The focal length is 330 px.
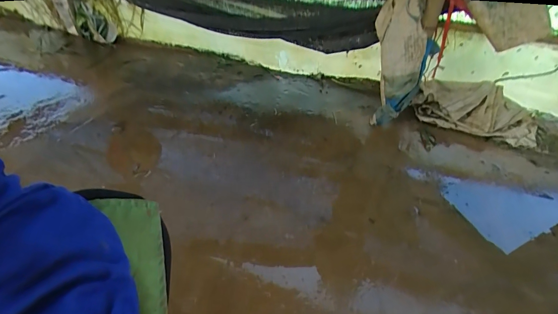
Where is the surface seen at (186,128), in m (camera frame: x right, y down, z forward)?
(-0.349, -0.108, 1.255)

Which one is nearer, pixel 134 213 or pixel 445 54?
pixel 134 213

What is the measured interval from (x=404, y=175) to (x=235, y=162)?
1.811 ft

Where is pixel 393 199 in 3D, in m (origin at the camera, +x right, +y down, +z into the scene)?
(0.402, 0.151, 1.164)

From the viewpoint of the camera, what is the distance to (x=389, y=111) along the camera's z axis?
1.152 metres

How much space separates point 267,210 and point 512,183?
0.735 metres

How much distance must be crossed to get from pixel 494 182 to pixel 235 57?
1.097 m

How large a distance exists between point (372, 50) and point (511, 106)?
51.7 centimetres

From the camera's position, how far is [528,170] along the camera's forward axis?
105.8cm

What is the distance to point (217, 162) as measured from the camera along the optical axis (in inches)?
43.10

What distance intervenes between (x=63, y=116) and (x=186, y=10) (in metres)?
0.581

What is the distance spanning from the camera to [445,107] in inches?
45.26

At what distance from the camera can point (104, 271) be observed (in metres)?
0.218

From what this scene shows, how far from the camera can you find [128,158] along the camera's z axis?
1.154 metres

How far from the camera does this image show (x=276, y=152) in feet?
3.704

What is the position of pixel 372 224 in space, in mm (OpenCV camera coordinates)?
(246, 178, 875)

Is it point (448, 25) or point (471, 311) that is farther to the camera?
point (448, 25)

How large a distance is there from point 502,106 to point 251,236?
0.958 m

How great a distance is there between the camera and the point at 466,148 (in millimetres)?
1109

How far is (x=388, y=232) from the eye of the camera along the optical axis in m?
0.839

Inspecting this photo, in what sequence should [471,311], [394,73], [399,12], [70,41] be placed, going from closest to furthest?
[471,311] < [399,12] < [394,73] < [70,41]

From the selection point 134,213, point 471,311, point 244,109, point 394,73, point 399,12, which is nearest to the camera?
point 134,213
